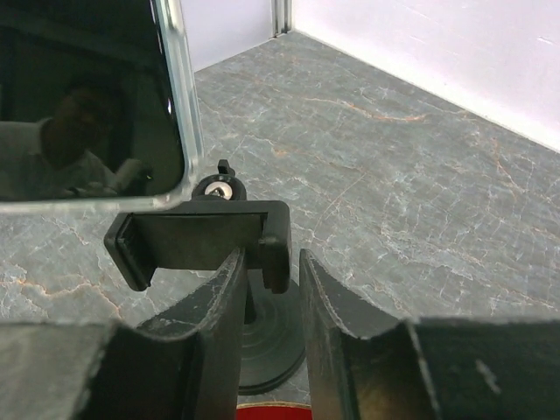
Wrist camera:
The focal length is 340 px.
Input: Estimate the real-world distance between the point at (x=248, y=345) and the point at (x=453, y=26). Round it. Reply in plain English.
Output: Roughly 51 cm.
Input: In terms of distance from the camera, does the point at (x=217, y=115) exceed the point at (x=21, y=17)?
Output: Yes.
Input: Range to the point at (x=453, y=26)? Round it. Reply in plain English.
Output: Depth: 48 cm.
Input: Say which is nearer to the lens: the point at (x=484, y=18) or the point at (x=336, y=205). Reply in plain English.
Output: The point at (x=336, y=205).
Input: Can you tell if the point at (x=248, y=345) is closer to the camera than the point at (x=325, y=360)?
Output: No.
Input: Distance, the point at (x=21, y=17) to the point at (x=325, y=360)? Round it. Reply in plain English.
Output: Estimated: 11 cm.
